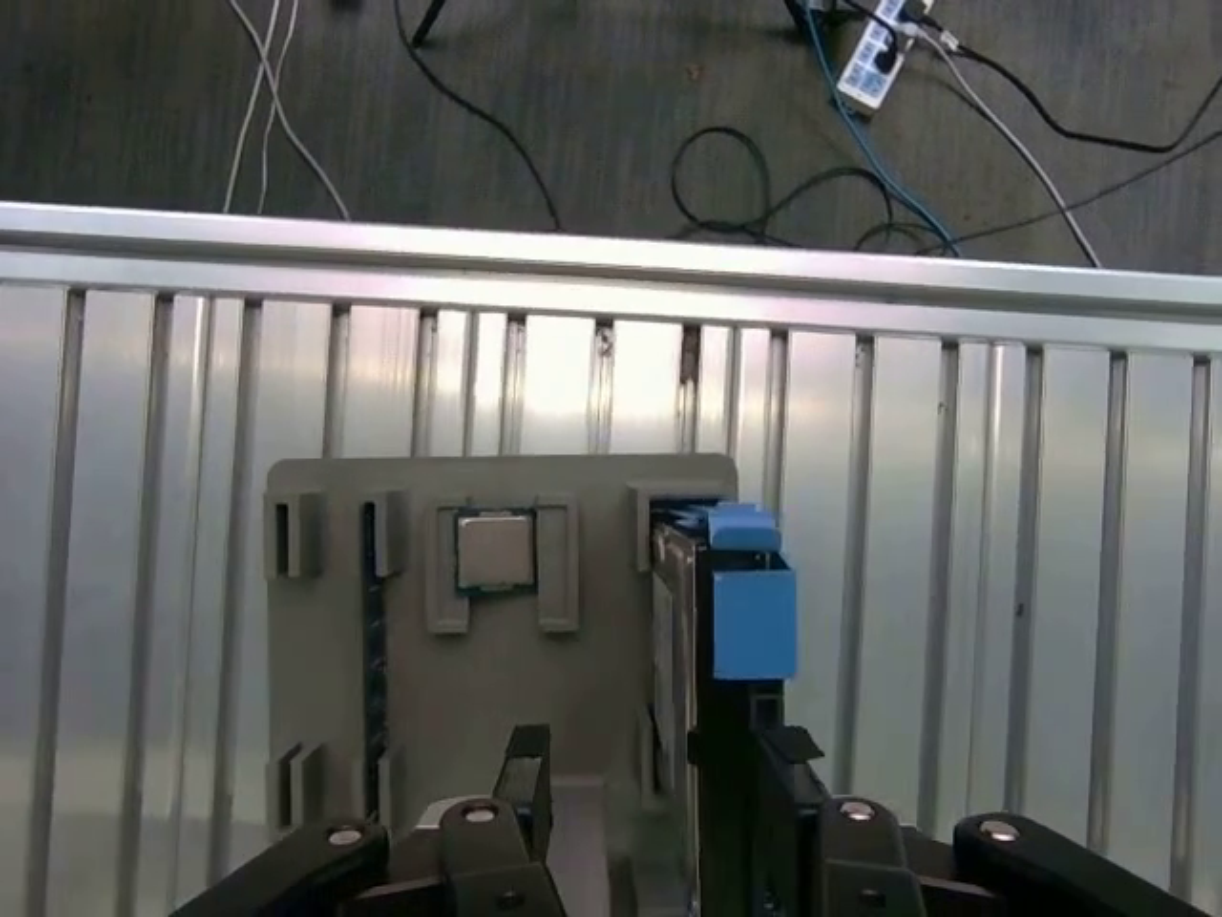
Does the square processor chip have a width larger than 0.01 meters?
yes
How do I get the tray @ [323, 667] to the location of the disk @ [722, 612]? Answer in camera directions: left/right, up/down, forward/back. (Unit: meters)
right: 0.152 / up: 0.053 / back: 0.148
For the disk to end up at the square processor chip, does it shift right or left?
left
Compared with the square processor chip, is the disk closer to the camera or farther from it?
closer
